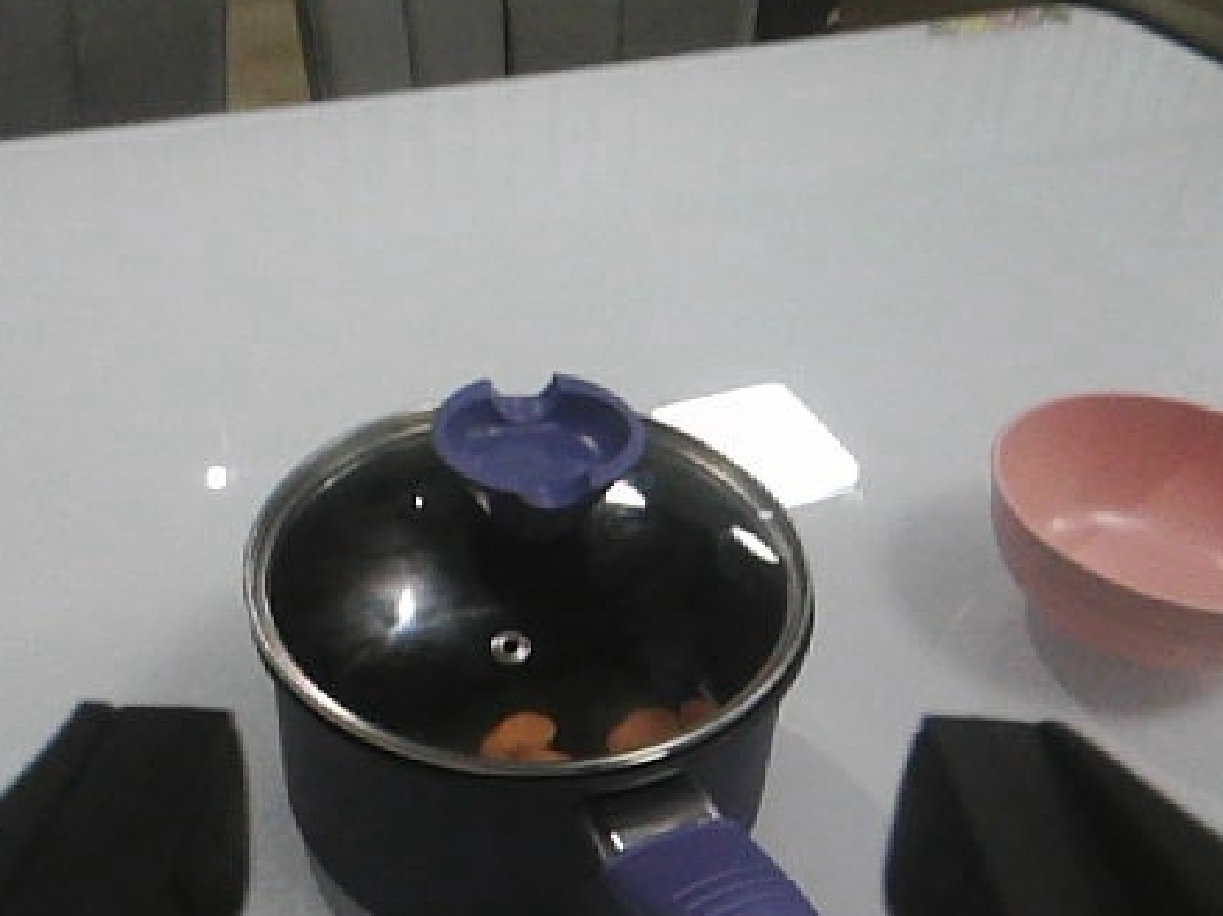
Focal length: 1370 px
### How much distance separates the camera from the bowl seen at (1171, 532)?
54.8 centimeters

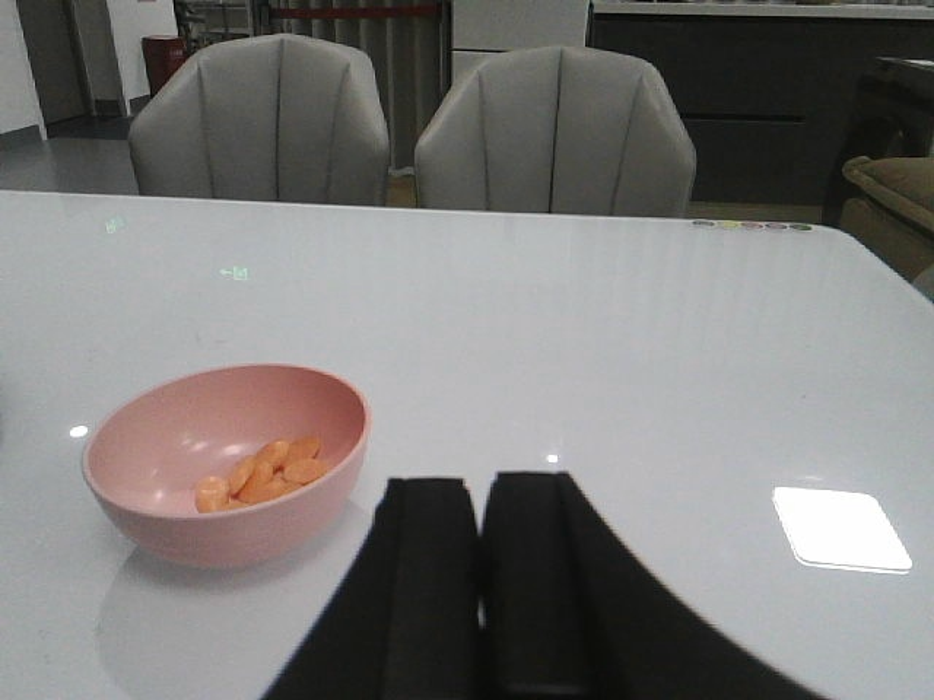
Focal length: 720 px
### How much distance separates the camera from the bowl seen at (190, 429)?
39.6 centimeters

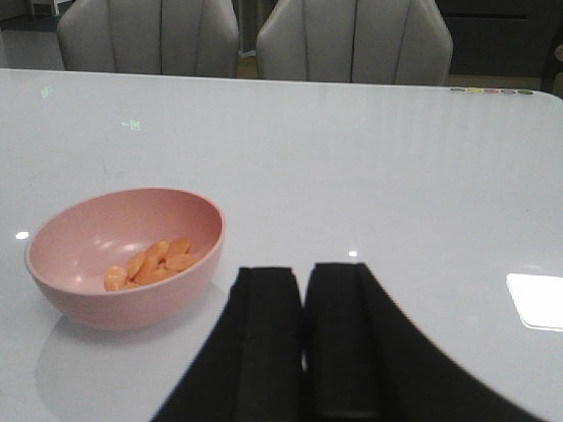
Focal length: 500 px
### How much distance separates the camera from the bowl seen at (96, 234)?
39.3 centimeters

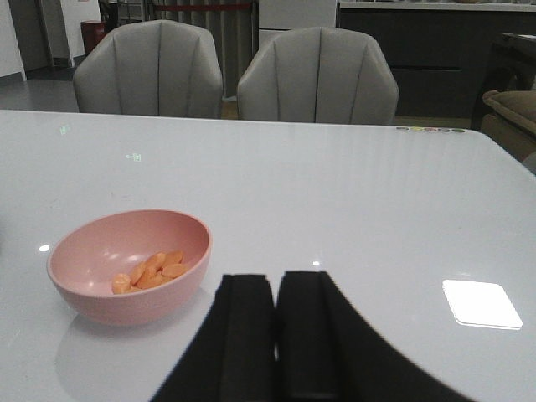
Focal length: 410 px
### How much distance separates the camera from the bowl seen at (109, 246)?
39.6 centimeters

